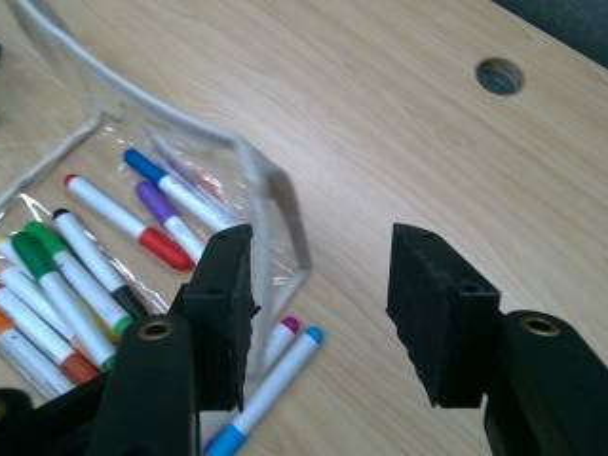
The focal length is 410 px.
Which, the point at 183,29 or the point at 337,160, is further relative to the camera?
the point at 183,29

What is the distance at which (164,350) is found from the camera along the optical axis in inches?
2.52

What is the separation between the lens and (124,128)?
375mm

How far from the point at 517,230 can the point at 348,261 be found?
149 mm

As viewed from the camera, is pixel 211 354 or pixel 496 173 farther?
pixel 496 173

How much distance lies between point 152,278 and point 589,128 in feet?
1.393

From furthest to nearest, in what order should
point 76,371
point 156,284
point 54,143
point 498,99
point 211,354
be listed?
point 498,99, point 54,143, point 156,284, point 76,371, point 211,354

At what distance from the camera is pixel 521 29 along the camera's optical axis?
44.8cm

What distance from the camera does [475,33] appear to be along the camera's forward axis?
0.443 metres

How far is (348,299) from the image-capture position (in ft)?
1.083

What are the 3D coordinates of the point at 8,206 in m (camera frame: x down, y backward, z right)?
(-0.019, -0.339, -0.252)

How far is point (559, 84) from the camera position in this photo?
42.3cm

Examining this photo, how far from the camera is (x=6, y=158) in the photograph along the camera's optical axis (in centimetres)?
35.8

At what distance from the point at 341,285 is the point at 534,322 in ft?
0.865

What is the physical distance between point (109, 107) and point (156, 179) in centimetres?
10.3

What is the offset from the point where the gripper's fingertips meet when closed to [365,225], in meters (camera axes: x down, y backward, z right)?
(-0.009, -0.241, 0.048)

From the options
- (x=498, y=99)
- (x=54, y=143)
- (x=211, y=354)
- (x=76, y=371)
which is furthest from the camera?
(x=498, y=99)

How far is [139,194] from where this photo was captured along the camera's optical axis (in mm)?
339

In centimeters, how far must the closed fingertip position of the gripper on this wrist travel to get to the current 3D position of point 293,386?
22.1

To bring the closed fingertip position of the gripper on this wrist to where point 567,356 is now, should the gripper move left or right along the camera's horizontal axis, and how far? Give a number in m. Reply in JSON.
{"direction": "right", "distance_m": 0.036}

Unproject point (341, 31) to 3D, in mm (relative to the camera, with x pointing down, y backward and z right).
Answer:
(-206, -434, 39)

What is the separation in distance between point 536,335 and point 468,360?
0.013 meters

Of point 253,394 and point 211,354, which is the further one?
point 253,394

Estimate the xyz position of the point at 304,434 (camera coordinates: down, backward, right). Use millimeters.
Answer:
(146, -292, 0)

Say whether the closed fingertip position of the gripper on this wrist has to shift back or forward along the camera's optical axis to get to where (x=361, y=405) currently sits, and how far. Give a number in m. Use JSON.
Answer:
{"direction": "forward", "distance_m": 0.189}

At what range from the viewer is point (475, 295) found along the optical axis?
0.072m

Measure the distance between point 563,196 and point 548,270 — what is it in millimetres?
74
